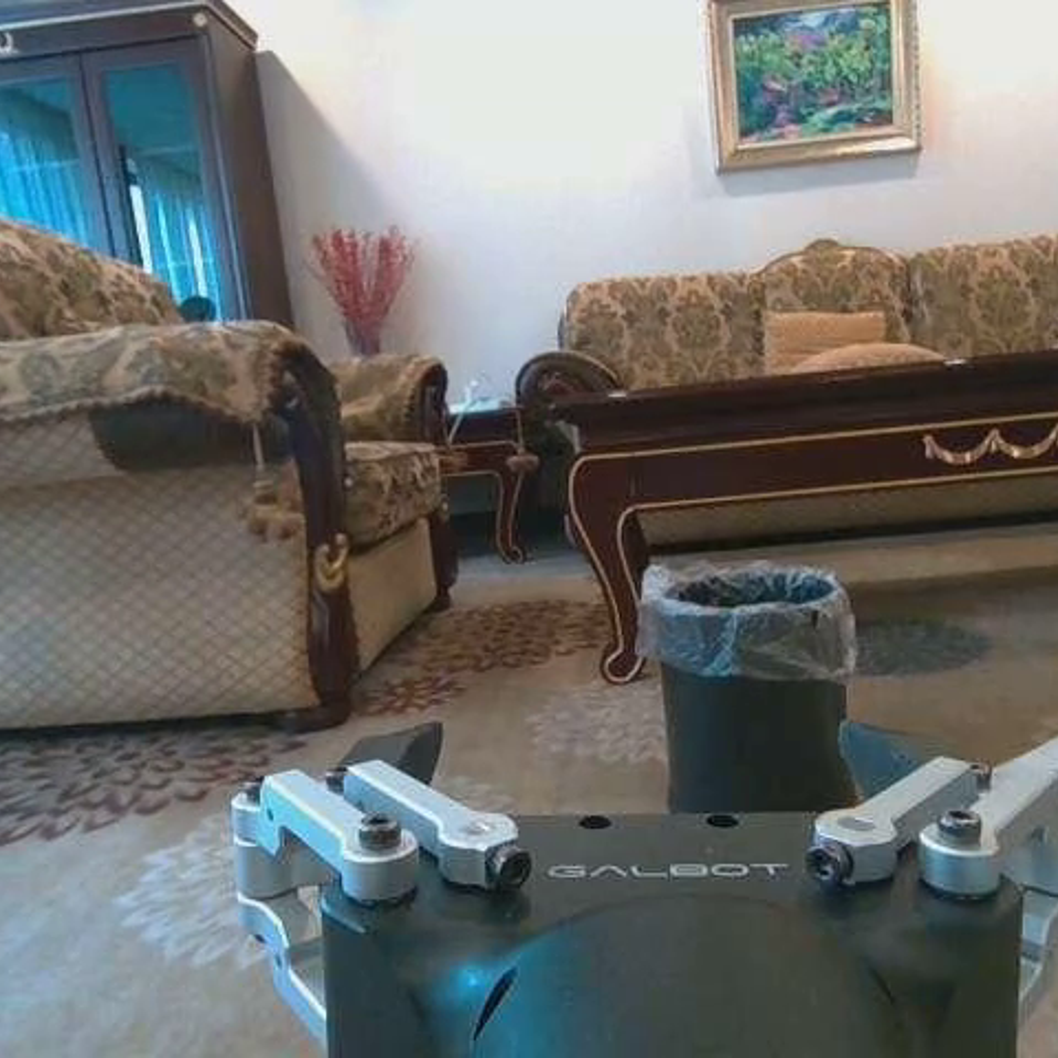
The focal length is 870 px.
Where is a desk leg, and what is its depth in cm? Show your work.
Pixel: (598, 497)
Edges: (591, 461), (638, 672)
Span in pixels = √((638 - 591)² + (672 - 461)²) = 216 px
Real span ≈ 38.4 cm
Distance from the camera = focal length × real span / span in pixels = 870 × 38.4 / 216 = 154.7 cm
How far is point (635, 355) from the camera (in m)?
3.24
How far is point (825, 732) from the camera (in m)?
0.97
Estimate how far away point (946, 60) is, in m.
3.33
